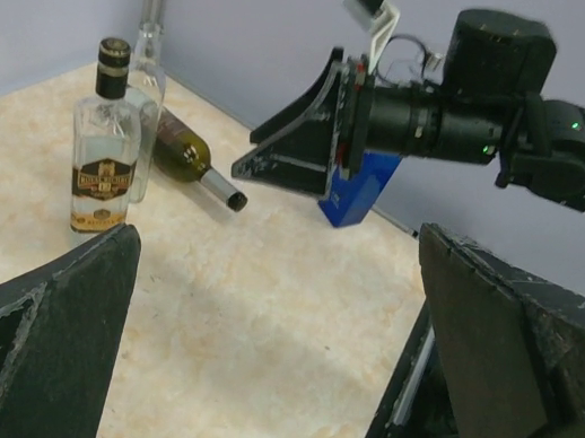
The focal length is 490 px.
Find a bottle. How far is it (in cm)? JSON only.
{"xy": [180, 154], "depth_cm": 70.6}
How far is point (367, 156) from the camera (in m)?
0.695
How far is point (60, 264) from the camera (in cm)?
10.6
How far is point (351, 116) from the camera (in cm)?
36.5
